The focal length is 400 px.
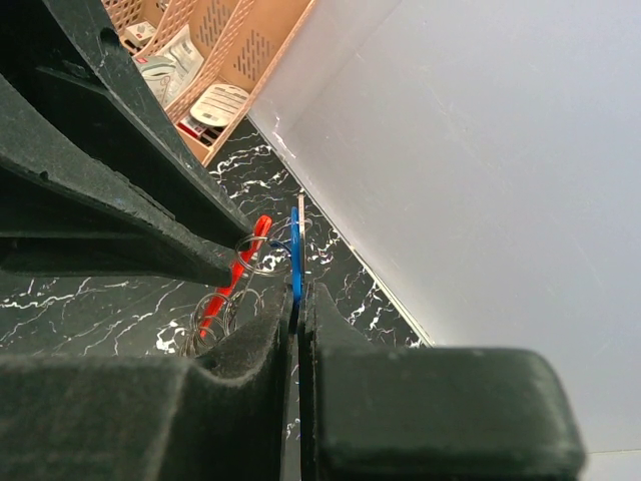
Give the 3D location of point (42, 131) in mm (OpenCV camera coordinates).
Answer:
(-72, -29, 100)

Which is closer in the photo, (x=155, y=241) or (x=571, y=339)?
(x=155, y=241)

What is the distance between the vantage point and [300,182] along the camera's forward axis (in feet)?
2.52

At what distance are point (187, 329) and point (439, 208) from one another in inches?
17.31

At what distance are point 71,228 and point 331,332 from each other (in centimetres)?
9.3

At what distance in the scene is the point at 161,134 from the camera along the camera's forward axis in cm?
13.2

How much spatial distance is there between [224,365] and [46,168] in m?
0.07

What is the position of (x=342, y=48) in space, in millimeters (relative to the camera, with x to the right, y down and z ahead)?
(34, -323, 647)

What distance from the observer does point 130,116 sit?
4.83 inches

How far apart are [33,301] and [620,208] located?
0.73 meters

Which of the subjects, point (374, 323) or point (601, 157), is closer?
point (601, 157)

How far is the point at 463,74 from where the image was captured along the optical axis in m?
0.57

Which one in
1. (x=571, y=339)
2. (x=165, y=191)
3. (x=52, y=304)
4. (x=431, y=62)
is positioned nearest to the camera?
(x=165, y=191)

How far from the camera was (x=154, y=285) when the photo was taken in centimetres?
51.3

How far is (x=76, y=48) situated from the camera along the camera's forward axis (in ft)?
0.36

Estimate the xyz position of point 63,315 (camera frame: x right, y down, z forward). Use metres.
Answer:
(-0.290, 0.080, 0.439)

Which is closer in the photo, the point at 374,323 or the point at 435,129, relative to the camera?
the point at 435,129

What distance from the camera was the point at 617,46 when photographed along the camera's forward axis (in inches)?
18.35

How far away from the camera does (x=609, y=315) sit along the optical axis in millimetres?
582

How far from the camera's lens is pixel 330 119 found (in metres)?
0.71

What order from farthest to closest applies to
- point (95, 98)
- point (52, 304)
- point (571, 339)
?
point (571, 339) → point (52, 304) → point (95, 98)

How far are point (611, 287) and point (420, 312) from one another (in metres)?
0.31

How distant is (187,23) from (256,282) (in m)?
0.46
